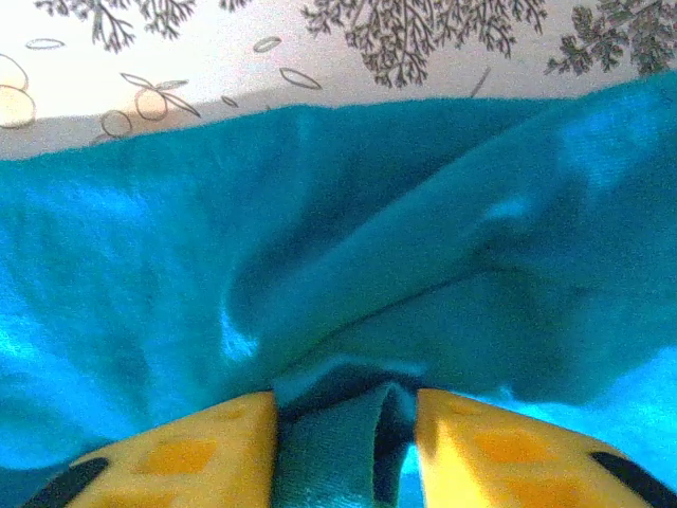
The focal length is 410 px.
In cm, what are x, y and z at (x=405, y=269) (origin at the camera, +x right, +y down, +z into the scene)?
(1.3, 0.3, 8.6)

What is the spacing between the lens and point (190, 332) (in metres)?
0.093

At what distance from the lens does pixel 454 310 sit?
0.295 feet

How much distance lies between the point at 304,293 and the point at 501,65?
6.6cm

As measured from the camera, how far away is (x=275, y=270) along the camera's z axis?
8.9cm

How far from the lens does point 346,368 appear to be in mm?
89

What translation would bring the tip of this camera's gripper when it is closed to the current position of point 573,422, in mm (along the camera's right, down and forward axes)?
(53, 4, 2)

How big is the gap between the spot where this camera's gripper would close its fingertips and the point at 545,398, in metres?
0.045

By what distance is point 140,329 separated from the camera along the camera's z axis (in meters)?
0.095

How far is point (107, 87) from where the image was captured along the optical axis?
88mm

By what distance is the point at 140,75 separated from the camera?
0.288ft

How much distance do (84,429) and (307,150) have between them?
0.088 metres

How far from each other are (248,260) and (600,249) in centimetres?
7.5

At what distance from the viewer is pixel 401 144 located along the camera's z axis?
0.086 meters

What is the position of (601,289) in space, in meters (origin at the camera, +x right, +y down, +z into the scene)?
(0.056, 0.008, 0.089)

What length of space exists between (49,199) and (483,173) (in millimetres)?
92

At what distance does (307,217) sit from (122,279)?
1.75 inches

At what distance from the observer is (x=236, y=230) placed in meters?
0.089

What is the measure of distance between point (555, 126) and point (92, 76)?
9.7 centimetres

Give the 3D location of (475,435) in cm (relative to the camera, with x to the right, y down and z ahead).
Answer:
(2.3, 3.1, 7.0)

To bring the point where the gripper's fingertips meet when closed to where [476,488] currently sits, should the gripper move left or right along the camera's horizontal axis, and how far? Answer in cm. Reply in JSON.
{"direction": "right", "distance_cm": 1.7}
